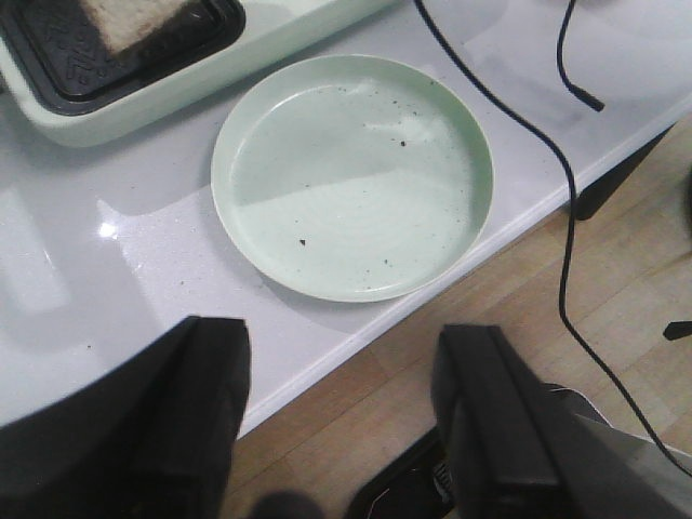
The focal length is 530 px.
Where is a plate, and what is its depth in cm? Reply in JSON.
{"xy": [351, 167], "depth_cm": 36.7}
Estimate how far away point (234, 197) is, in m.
0.353
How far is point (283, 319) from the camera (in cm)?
32.8
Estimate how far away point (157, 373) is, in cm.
8.7
